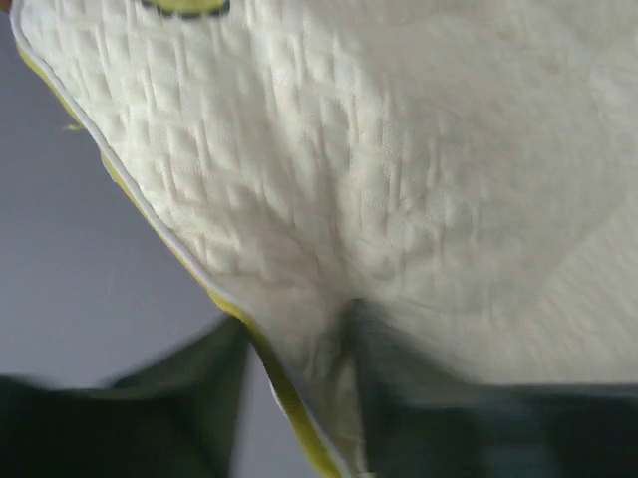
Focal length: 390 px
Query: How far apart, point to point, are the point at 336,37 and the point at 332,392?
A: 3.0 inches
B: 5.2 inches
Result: B
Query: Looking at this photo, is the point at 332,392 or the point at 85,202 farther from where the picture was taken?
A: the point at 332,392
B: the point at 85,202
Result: B
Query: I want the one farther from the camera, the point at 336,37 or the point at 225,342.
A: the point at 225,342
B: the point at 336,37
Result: B
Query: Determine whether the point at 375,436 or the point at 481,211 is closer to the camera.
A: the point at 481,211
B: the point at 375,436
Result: B
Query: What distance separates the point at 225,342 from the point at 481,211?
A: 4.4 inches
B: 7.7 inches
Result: A
